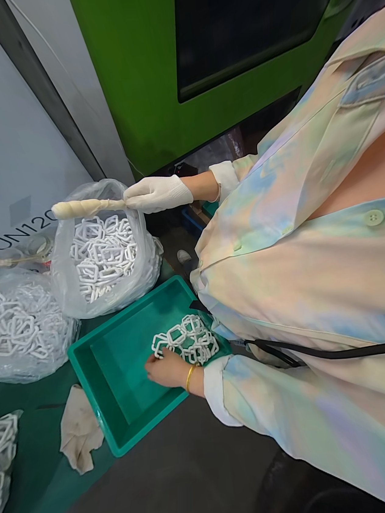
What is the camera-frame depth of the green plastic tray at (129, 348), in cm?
47.2
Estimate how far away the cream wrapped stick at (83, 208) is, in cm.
27.0
